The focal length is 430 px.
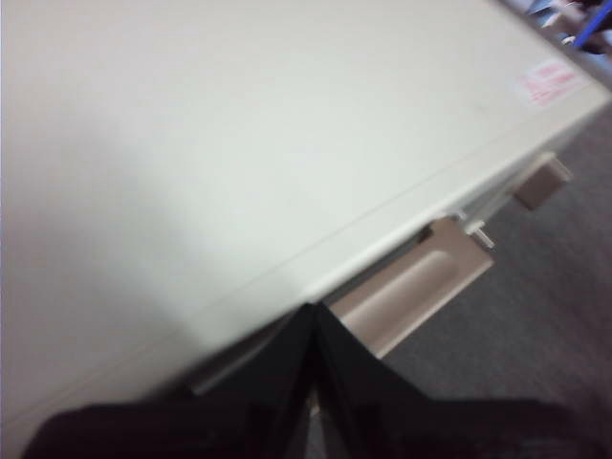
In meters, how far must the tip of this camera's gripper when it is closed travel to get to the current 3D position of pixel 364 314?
0.026

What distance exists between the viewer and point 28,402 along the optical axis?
0.107 m

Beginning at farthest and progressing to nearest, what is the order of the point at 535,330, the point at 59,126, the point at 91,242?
the point at 535,330
the point at 59,126
the point at 91,242

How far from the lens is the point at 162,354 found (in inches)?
4.63

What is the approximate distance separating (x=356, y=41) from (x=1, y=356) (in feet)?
0.581

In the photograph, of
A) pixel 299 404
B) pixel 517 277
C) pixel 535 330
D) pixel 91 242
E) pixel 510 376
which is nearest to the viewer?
pixel 299 404

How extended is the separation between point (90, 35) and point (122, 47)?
1.4 centimetres

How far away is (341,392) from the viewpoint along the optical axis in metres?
0.082

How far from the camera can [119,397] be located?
11.1cm

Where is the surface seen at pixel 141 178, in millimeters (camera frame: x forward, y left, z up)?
(144, 57, 17)

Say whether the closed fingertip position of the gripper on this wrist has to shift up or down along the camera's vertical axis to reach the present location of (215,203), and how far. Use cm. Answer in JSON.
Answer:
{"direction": "up", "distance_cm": 3.9}

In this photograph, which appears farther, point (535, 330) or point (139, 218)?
point (535, 330)

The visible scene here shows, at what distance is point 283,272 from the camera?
13.4 cm

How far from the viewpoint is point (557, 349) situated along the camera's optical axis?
0.395 m

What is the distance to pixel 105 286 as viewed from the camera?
12.4 centimetres

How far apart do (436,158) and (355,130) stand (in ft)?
0.108

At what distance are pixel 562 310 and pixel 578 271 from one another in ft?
0.198

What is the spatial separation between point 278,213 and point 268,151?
2.7 cm

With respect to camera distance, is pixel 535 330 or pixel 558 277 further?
pixel 558 277

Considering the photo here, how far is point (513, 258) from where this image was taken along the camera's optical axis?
0.443 m

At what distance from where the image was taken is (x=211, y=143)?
155 millimetres

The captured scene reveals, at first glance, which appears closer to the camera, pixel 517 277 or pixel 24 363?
pixel 24 363

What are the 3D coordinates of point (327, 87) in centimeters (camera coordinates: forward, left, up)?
(17.9, -0.6, 5.9)

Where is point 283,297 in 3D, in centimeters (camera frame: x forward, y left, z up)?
(13.0, 0.9, -2.0)

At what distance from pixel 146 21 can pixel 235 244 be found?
0.113m

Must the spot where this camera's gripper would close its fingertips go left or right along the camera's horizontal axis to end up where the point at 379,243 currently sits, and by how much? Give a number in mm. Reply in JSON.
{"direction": "right", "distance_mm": 21}

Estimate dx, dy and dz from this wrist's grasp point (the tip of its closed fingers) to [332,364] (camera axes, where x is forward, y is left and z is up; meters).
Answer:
(-0.031, -0.003, 0.001)
